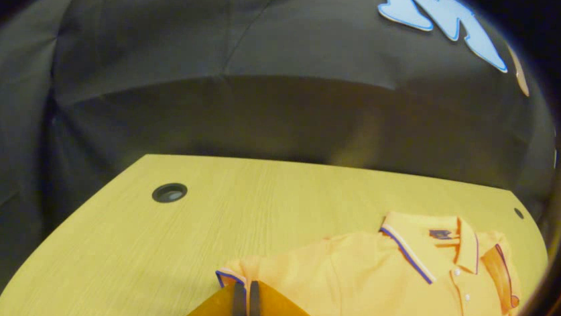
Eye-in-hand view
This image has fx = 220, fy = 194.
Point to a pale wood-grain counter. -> (118, 259)
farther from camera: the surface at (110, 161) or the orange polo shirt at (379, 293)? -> The surface at (110, 161).
